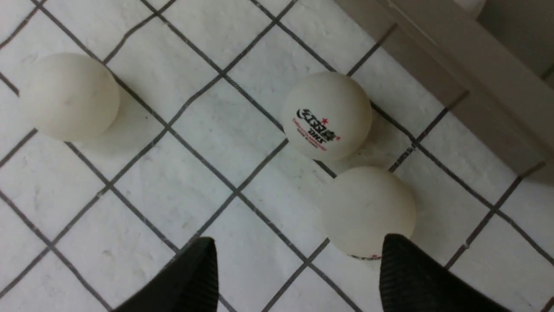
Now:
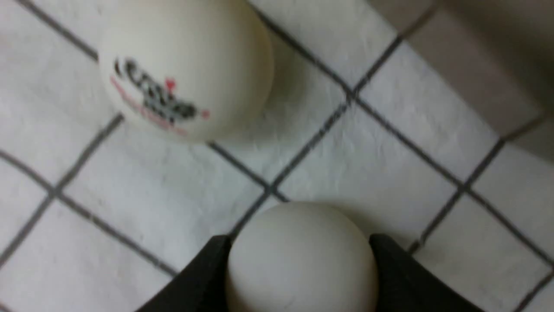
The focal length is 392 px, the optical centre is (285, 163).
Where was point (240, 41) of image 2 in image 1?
[358, 104]
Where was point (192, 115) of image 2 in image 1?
[332, 138]
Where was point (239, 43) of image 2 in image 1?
[357, 105]
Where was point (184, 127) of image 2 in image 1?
[325, 146]
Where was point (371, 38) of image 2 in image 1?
[427, 110]
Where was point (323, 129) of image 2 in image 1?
[397, 162]
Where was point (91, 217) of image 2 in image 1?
[254, 209]
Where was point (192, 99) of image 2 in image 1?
[333, 130]
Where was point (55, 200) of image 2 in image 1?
[236, 197]
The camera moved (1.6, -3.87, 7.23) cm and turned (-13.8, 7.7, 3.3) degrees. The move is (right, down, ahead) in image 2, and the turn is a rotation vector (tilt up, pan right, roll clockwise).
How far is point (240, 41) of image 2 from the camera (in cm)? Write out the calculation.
Same point in image 1: (358, 104)
Lens distortion: small
Corrected for the turn = (358, 104) rotated by (13.8, -7.7, -3.3) degrees = (301, 1)
Parallax in x = 301 - 240 = 61 px
Pixels from centre = 301 - 285 = 16 px
Depth = (focal length * move right - pixels from centre * move ahead) / parallax = (392 * 1.6 - 16 * 7.23) / 61 = (627.2 - 115.68) / 61 = 511.52 / 61 = 8.4 cm
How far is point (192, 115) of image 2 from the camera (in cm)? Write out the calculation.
Same point in image 1: (332, 138)
Lens distortion: small
Corrected for the turn = (332, 138) rotated by (13.8, -7.7, -3.3) degrees = (275, 39)
Parallax in x = 275 - 192 = 83 px
Pixels from centre = 275 - 285 = -10 px
Depth = (focal length * move right - pixels from centre * move ahead) / parallax = (392 * 1.6 - (-10) * 7.23) / 83 = (627.2 - (-72.3)) / 83 = 699.5 / 83 = 8.4 cm
